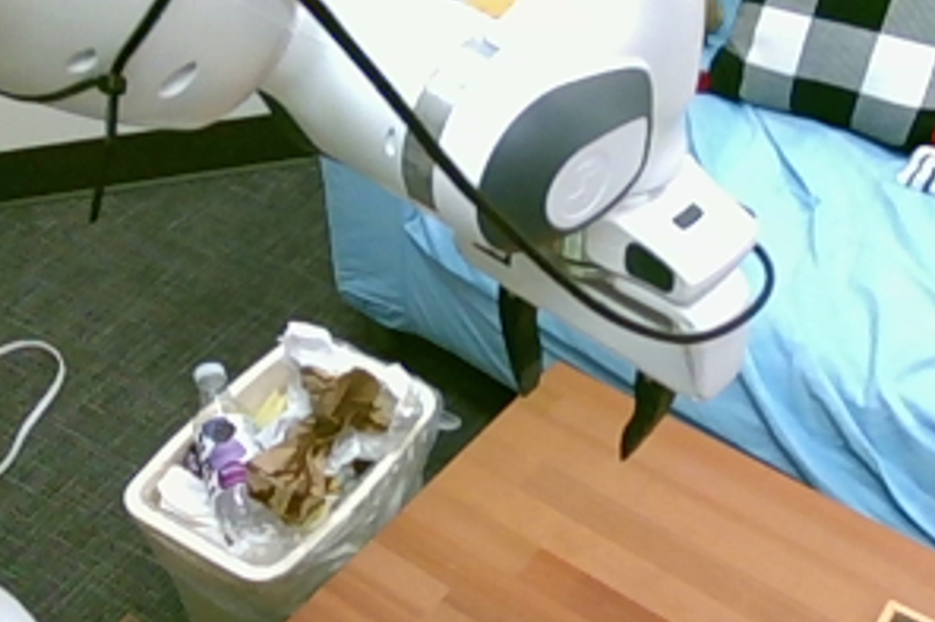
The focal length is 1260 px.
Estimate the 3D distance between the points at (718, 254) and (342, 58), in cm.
22.3
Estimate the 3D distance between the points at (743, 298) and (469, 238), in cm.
19.0
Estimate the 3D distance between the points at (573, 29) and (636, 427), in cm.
29.8
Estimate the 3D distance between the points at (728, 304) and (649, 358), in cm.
6.7
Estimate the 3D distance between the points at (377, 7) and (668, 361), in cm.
26.3
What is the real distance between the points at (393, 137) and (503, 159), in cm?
6.5
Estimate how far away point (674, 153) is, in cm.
66.9
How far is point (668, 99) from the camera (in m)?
0.632
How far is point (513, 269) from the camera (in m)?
0.790
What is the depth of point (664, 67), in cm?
61.7
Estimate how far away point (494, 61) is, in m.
0.571
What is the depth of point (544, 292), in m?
0.779
